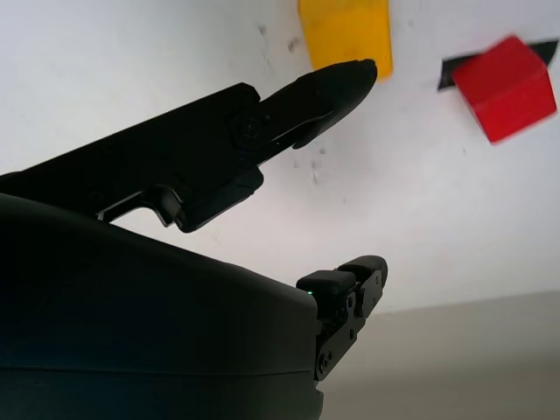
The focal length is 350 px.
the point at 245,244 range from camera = 46.2 centimeters
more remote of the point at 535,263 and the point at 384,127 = The point at 535,263
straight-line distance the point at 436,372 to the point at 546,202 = 63.6 centimeters
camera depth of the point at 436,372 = 89.6 centimeters
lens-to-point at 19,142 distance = 29.5 centimeters
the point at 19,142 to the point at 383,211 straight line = 37.9 centimeters
